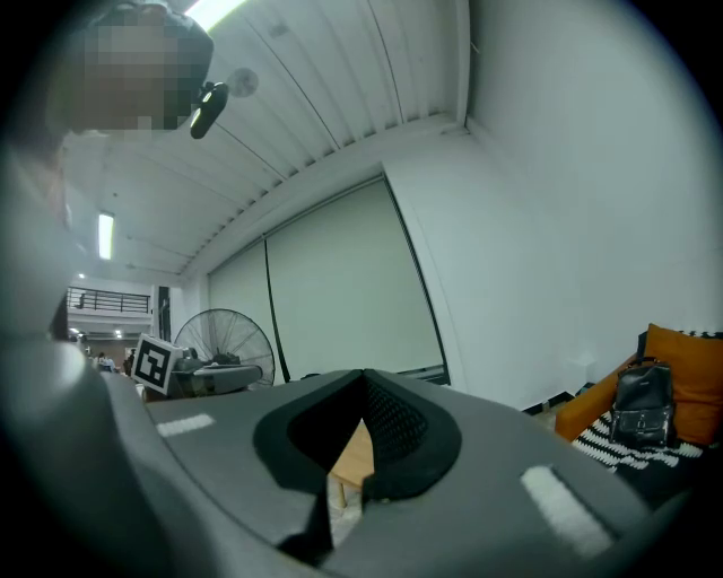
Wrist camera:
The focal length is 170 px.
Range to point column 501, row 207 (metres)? 1.05 meters
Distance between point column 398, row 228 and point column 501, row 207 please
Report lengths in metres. 0.89 meters
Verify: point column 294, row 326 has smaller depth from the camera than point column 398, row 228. nope
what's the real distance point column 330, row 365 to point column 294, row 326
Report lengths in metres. 0.59 meters
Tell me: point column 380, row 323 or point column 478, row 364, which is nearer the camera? point column 478, row 364
